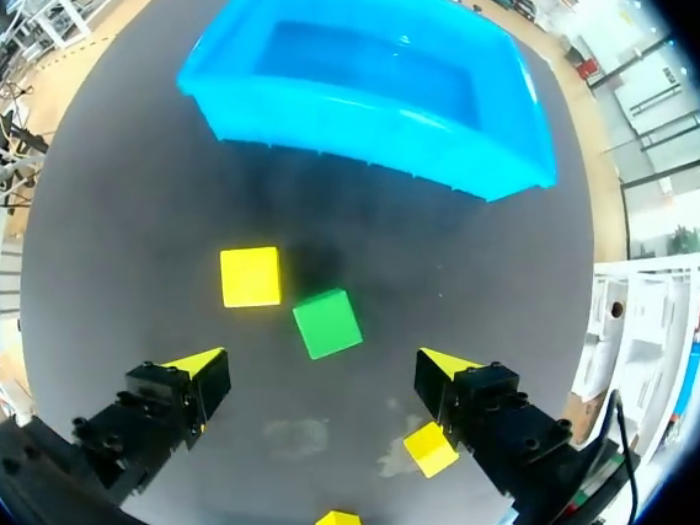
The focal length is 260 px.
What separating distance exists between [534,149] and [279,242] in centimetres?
18.7

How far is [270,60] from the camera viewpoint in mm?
160

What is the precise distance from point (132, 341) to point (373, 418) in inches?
7.19

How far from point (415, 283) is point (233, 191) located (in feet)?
0.438

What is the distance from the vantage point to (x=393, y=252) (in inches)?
6.55

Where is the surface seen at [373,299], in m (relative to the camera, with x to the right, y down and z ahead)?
(0.015, 0.023, 0.163)

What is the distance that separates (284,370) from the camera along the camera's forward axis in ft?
0.494

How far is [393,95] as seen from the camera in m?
0.174

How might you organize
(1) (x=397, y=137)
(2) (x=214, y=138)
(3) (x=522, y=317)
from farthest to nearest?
1. (3) (x=522, y=317)
2. (2) (x=214, y=138)
3. (1) (x=397, y=137)

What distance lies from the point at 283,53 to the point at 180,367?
0.234 meters

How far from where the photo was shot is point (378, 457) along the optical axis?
15.6cm

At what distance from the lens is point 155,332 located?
0.137 m

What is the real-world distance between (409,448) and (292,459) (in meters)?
0.087

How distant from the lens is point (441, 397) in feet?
0.256

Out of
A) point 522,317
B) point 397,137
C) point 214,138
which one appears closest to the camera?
point 397,137

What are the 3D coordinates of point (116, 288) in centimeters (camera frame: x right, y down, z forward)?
(-17.0, 1.9, 13.3)

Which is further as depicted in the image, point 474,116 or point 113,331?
point 474,116

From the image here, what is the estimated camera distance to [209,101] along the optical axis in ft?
0.331

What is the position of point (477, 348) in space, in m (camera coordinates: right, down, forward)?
(0.098, 0.065, 0.174)

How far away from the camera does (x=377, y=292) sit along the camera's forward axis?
0.163 m

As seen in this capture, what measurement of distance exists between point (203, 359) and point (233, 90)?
118 mm

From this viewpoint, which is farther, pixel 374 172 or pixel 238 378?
pixel 374 172

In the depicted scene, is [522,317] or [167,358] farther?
[522,317]
